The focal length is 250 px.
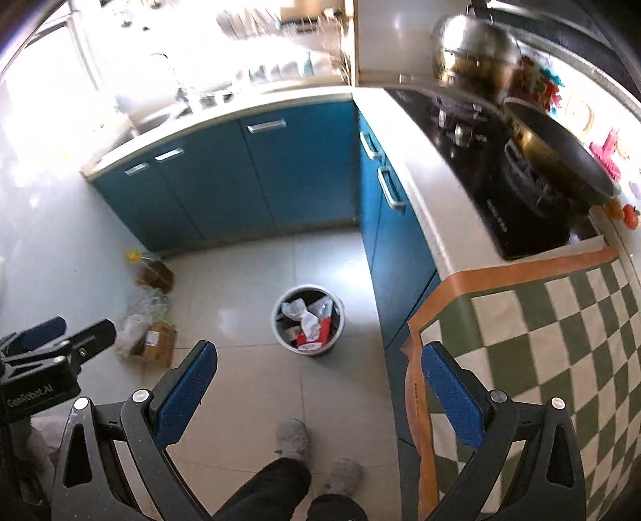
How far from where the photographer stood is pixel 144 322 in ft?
3.030

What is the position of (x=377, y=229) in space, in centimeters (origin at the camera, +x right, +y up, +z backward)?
(18.8, 14.1, -79.4)

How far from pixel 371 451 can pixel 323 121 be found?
1.243m

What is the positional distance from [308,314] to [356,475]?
650 millimetres

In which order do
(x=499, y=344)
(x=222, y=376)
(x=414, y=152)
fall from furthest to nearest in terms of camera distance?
(x=222, y=376) → (x=414, y=152) → (x=499, y=344)

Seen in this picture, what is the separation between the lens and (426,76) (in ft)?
2.107

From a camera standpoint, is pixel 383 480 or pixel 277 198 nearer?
pixel 383 480

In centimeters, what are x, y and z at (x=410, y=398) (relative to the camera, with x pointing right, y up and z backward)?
(18.5, -25.7, -44.1)

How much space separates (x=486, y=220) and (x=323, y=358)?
823 millimetres

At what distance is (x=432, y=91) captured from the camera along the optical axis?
0.297 m

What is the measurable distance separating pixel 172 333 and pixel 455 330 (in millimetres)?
1203

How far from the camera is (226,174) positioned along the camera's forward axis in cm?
91.4

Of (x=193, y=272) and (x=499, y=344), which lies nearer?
(x=499, y=344)

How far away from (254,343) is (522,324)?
3.275 feet

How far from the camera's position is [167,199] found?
3.153 ft

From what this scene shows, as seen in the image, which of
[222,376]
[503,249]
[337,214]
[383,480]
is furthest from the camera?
[337,214]

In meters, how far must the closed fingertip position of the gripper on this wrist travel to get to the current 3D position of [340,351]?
0.919

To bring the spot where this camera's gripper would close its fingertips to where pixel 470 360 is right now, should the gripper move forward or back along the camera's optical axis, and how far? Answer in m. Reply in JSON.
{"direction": "forward", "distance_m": 0.123}

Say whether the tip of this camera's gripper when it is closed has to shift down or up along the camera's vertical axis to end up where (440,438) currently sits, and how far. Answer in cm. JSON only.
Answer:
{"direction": "down", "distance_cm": 21.3}

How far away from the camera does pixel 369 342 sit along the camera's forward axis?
1006 mm

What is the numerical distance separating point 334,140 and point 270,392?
1.023 m

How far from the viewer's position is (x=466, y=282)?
11.64 inches

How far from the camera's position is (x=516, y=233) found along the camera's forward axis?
12.79 inches

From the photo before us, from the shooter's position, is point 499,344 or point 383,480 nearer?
point 499,344

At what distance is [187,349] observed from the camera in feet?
3.410

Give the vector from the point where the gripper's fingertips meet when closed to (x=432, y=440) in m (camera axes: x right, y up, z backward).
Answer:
(0.181, -0.234, -0.177)

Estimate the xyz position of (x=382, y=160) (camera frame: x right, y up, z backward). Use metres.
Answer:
(0.158, 0.280, -0.566)
